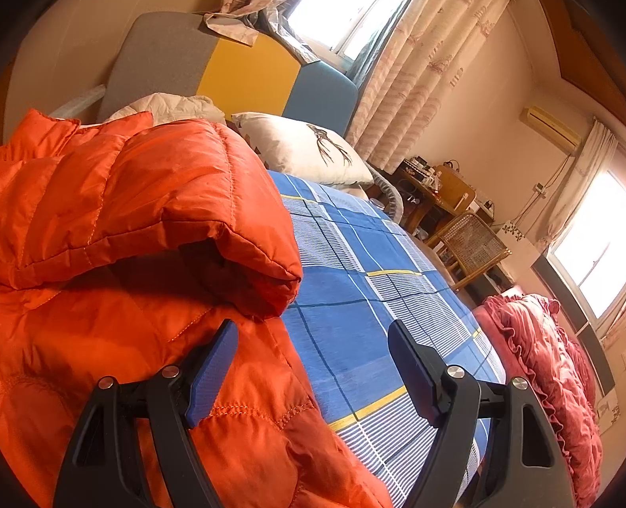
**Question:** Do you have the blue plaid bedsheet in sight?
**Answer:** yes

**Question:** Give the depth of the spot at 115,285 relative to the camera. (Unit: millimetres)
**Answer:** 102

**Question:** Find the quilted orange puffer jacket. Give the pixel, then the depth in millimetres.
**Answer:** 128,202, 79 mm

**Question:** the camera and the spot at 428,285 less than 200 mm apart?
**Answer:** no

